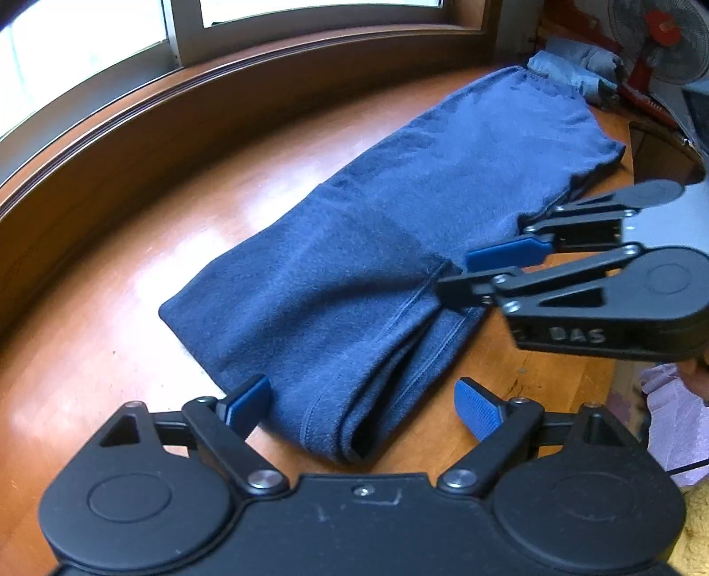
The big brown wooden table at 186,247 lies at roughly 9.2 inches from the camera.
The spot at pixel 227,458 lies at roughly 2.5 inches from the camera.
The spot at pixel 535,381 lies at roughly 6.7 inches from the camera.
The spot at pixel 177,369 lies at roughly 6.7 inches from the camera.
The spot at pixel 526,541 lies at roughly 1.5 inches from the camera.
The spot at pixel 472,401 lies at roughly 4.6 inches from the camera.
